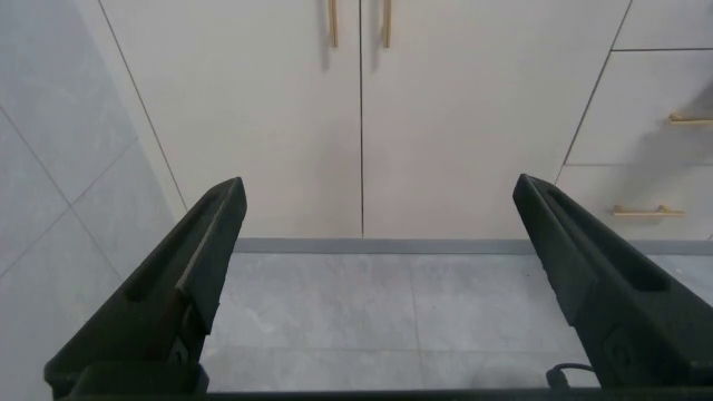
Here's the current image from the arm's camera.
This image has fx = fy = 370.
depth of pixel (408, 131) ... 72.9 cm
the cabinet doors @ (357, 113) distance from viewpoint ... 70.2 cm
